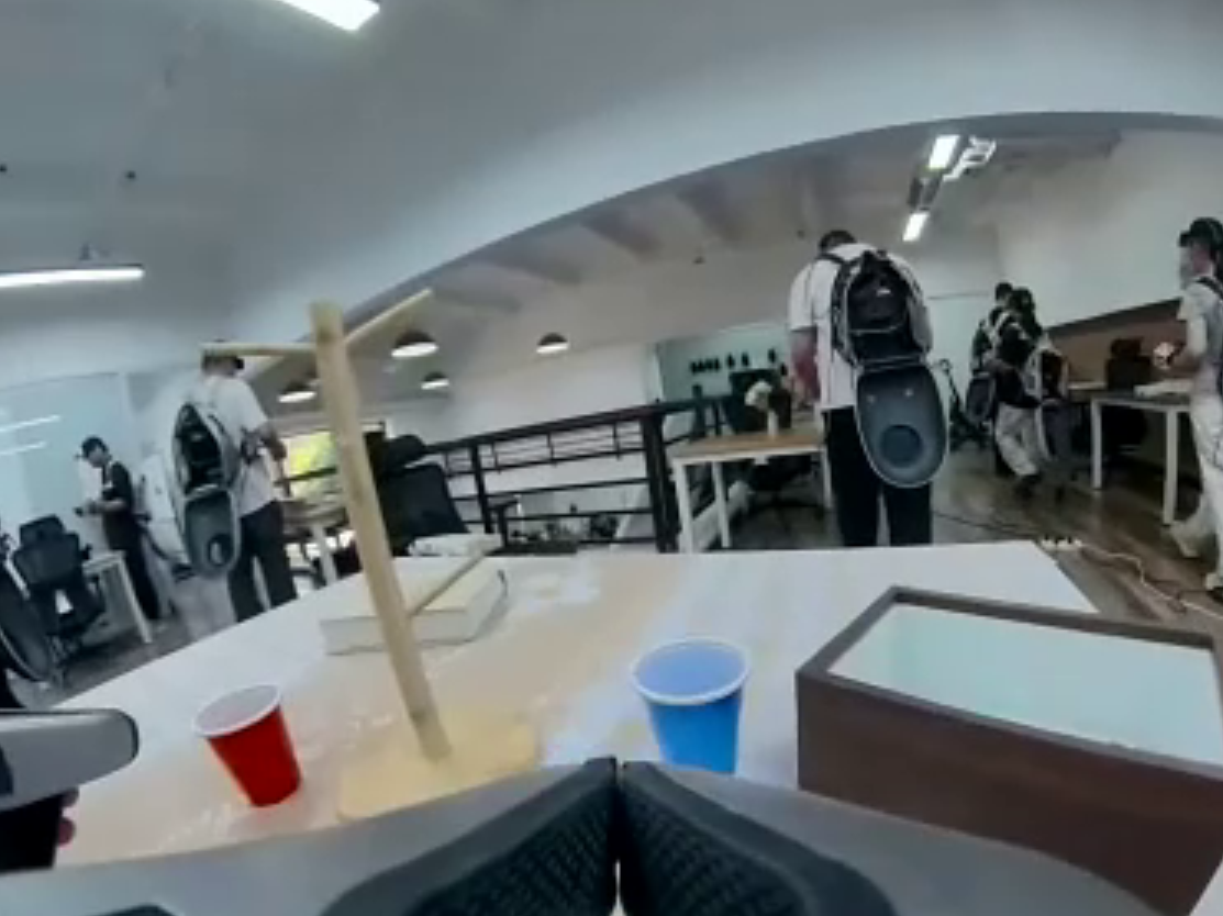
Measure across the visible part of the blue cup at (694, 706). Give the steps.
Actual span ≈ 6.0 cm
Opposite edges: (647, 706), (743, 706)
Span in the image = 743 - 647 = 96 px
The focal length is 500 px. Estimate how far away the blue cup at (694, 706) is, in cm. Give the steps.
Depth = focal length · actual span / span in the image = 500 · 6.0 / 96 = 31.2 cm
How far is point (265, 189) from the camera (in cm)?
362.6
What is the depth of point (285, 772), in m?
0.336
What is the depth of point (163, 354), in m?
4.052
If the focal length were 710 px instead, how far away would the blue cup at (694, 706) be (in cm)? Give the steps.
Depth = focal length · actual span / span in the image = 710 · 6.0 / 96 = 44.4 cm
